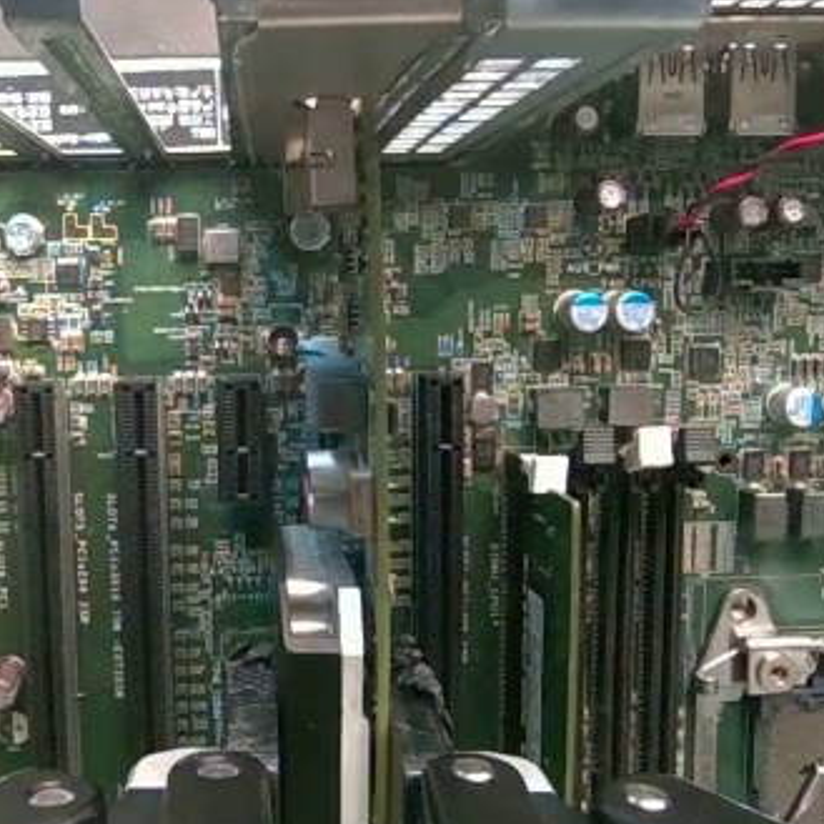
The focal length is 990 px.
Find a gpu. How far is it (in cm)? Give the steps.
Position in the image: (326, 700)
Endpoints: (278, 744), (368, 741)
Apparent size = sqrt((368 - 278)^2 + (744 - 741)^2) = 90 px
Real size: about 1.2 cm
Depth = focal length * real size / apparent size = 990 * 1.2 / 90 = 13.2 cm
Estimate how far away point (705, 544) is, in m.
0.211
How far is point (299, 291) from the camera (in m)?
0.204
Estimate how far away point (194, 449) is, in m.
0.207
